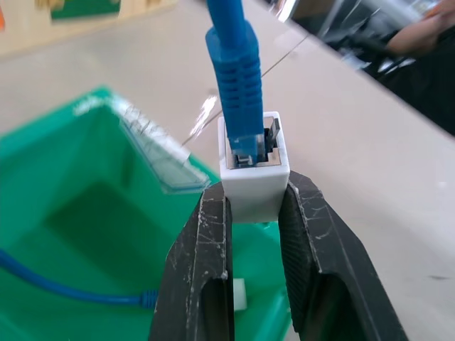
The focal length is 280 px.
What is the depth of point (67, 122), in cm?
14.7
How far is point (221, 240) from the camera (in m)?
0.065
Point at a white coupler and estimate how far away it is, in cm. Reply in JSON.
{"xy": [254, 187], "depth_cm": 8.0}
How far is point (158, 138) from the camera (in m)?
0.157
